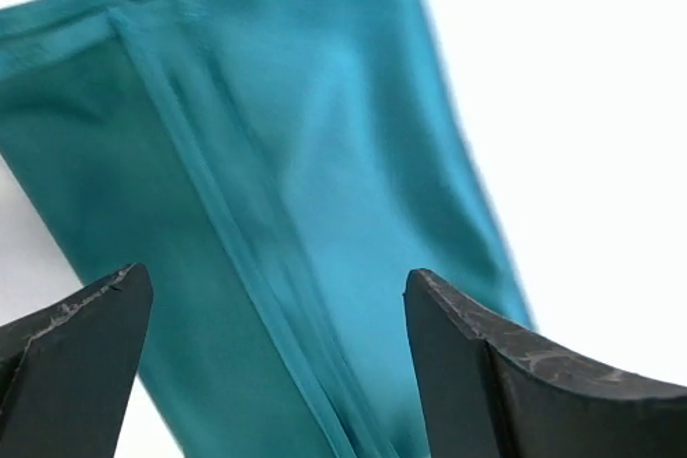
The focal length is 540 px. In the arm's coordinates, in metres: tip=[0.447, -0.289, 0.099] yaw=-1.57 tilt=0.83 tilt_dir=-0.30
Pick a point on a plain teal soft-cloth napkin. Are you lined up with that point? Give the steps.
Plain teal soft-cloth napkin: pixel (226, 117)
Where the gripper would land if lowered straight down: (224, 242)
Gap right in the image: about 0.001 m
Gap up in the image: about 0.050 m
Image right, in the arm's axes = (cos(yaw), sin(yaw)) = (cos(-1.57), sin(-1.57)) = (0.001, -1.000)
Image up, in the arm's axes = (-sin(yaw), cos(yaw)) = (1.000, 0.001)
Move = gap right * image right + gap up * image up = 0.001 * (0.001, -1.000) + 0.050 * (1.000, 0.001) = (0.050, -0.001) m
Target = tip + move = (0.447, -0.289) + (0.050, -0.001) = (0.497, -0.290) m
Distance to move = sqrt(0.050^2 + (-0.001)^2) = 0.050 m
Lined up (within 0.02 m)? 0.050 >= 0.02, so no
